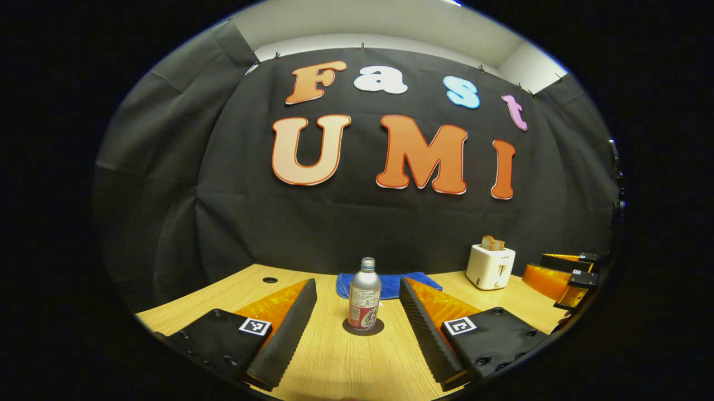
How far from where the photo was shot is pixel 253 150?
62.4 centimetres

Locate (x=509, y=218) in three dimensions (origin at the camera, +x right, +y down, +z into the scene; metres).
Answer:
(0.653, 0.075, 0.548)

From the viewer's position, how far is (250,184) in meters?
0.623

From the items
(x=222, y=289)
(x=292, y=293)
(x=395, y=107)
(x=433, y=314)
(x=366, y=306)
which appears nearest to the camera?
(x=433, y=314)

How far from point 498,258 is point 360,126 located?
743mm

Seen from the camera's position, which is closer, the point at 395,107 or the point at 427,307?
the point at 427,307

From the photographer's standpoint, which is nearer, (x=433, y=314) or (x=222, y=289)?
(x=433, y=314)

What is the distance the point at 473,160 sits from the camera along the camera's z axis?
628mm

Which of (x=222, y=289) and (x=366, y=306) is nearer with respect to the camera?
(x=366, y=306)

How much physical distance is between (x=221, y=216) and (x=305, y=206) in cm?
39.8

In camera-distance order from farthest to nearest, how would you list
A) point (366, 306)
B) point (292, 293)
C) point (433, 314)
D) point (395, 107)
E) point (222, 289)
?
1. point (395, 107)
2. point (222, 289)
3. point (366, 306)
4. point (292, 293)
5. point (433, 314)

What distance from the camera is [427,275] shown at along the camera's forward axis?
0.650 m

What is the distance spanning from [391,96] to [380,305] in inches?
34.48

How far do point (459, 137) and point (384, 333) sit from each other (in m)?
0.818

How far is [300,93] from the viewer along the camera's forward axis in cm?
63.9

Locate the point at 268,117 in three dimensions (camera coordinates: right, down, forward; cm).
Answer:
(-38.5, -42.9, 63.0)

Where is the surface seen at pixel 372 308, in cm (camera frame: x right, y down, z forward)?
(3.4, 24.0, 30.0)

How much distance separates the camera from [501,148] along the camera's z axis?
1.899 feet

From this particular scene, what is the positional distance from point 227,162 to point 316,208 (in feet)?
1.563

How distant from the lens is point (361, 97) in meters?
0.626

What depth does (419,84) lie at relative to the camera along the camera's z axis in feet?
2.040

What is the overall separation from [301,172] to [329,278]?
0.465 meters

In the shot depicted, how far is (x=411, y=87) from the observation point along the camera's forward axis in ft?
2.042
